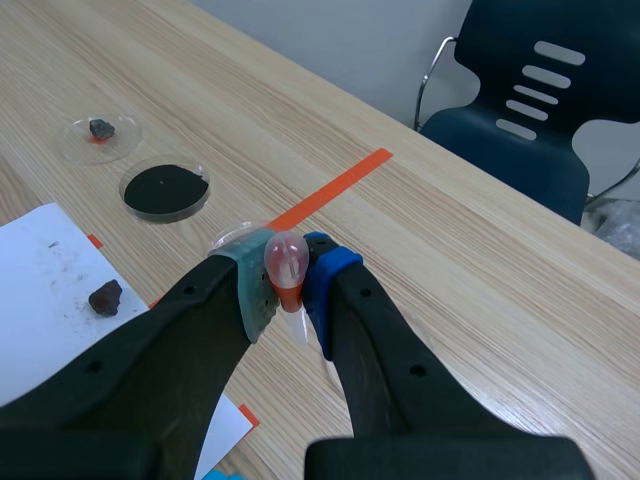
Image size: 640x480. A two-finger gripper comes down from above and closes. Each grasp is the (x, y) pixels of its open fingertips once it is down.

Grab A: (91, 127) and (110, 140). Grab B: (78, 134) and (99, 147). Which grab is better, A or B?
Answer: A

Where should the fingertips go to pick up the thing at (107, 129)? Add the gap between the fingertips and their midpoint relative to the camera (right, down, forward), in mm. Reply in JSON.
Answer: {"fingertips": [[78, 139], [128, 125]], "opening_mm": 55, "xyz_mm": [-257, -122, 449]}

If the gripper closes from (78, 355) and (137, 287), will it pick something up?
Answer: No

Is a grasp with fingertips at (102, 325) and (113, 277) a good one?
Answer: Yes

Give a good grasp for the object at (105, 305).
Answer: [[81, 319], [136, 286]]

